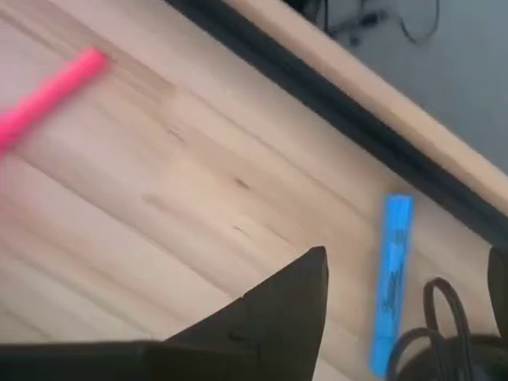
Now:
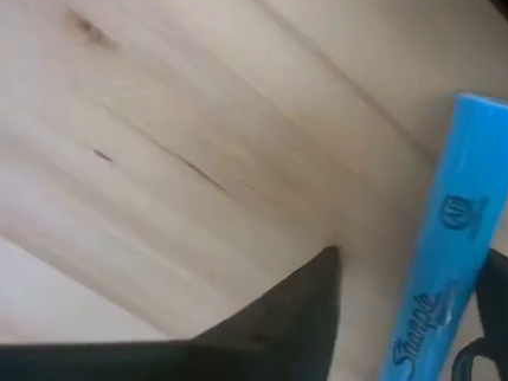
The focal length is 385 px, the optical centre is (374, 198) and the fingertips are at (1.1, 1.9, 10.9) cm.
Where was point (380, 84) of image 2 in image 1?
[349, 192]
